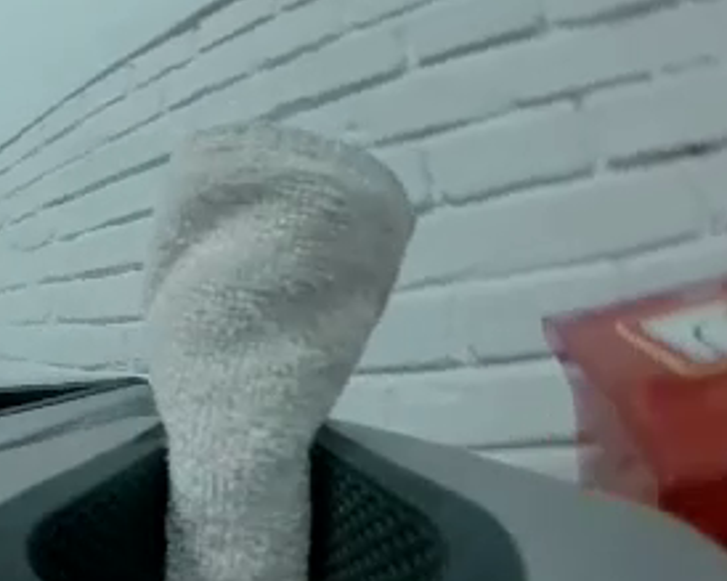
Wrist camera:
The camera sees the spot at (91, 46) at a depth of 479mm.
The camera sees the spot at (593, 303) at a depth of 290mm.
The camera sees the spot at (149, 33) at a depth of 434mm.
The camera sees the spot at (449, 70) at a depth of 320mm.
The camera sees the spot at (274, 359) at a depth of 89mm.
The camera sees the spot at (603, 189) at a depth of 286mm.
